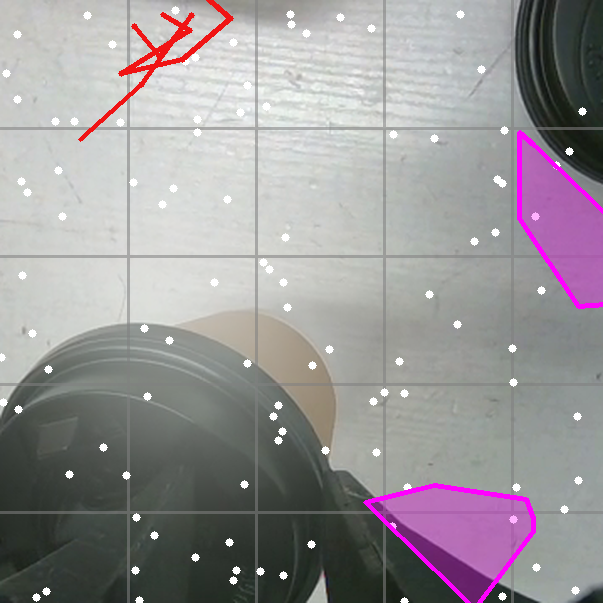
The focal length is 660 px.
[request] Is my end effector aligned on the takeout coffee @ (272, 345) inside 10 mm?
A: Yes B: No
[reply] B
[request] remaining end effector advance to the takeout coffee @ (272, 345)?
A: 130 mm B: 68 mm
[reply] B
